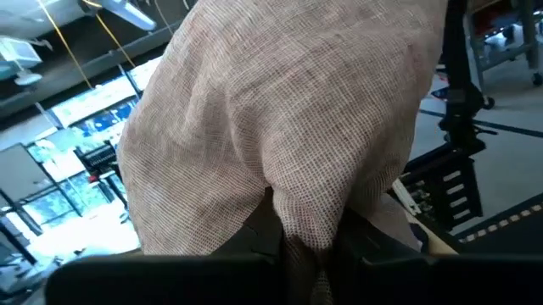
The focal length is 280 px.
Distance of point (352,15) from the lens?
That's 8.6 cm.
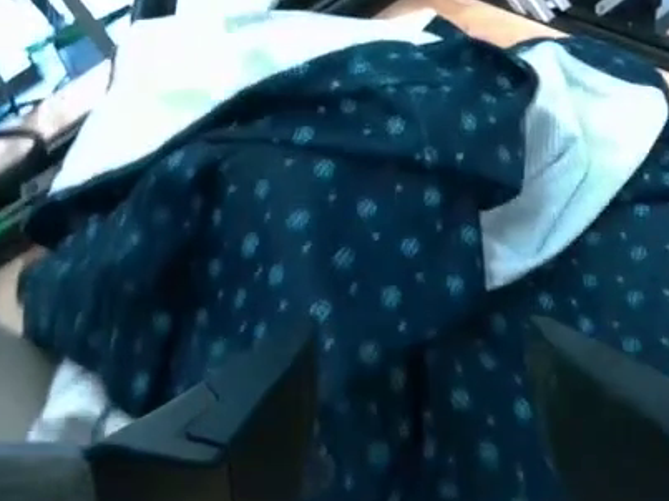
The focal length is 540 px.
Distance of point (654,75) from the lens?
That's 19.7 cm.
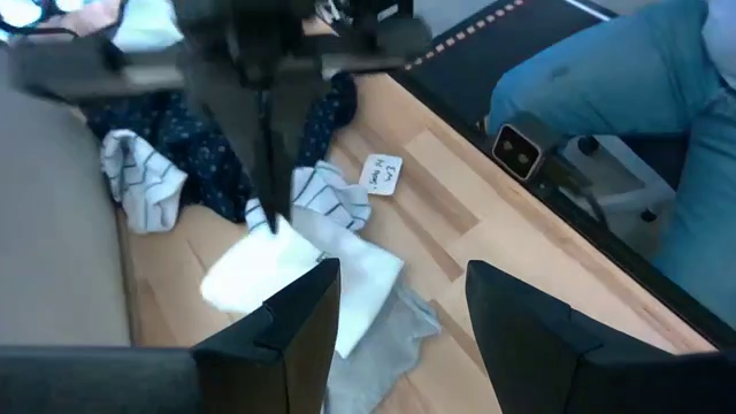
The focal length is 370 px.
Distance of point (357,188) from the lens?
That's 33.3 cm.
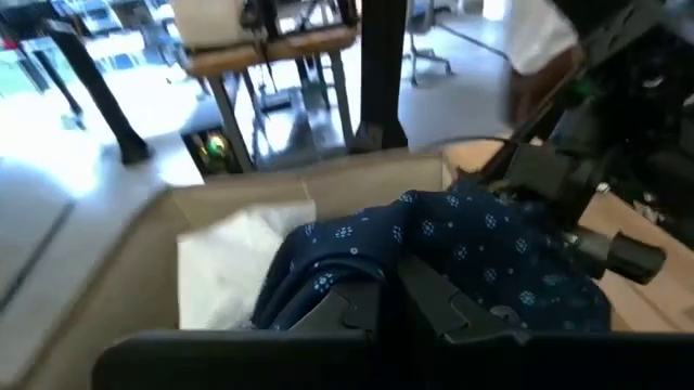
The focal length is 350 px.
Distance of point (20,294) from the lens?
That's 178.1 cm.
